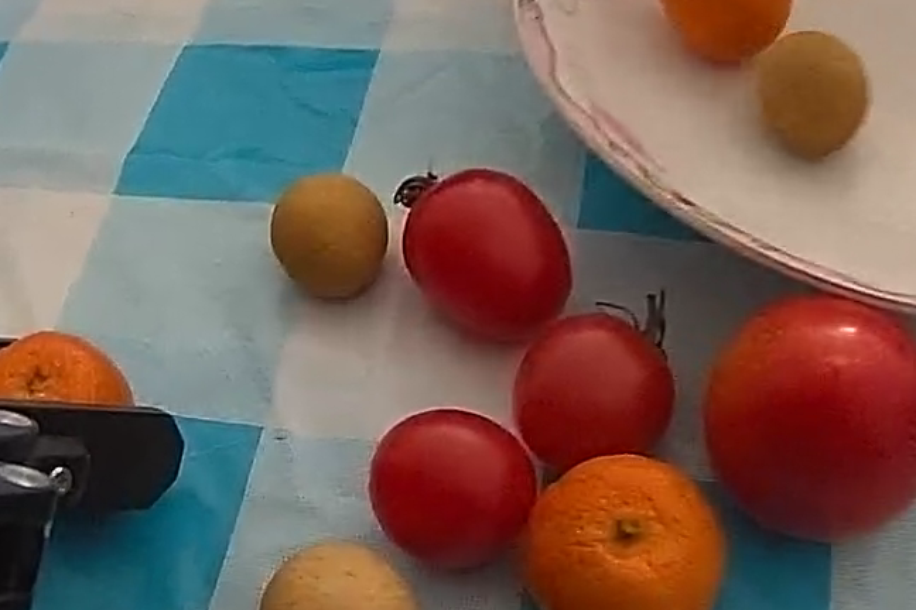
Set the gripper width for the large tomato at (x=488, y=253): how wide is it? (in inches) -> about 1.2 inches
How much is the distance from the big red tomato at (x=824, y=418) to the orange at (x=621, y=545)? (in inches) -> about 1.5 inches
hey which is further back, the large tomato at (x=488, y=253) or the big red tomato at (x=824, y=418) -> the large tomato
